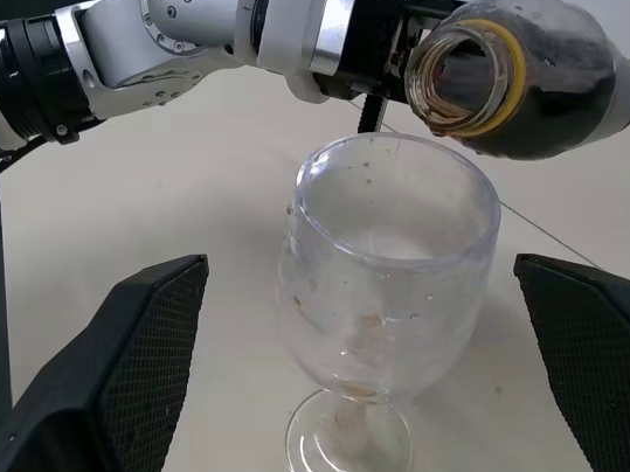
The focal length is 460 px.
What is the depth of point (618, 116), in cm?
15.7
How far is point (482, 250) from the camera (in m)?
0.13
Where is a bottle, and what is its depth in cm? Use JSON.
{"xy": [521, 78], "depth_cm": 12.2}
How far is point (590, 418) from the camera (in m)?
0.08
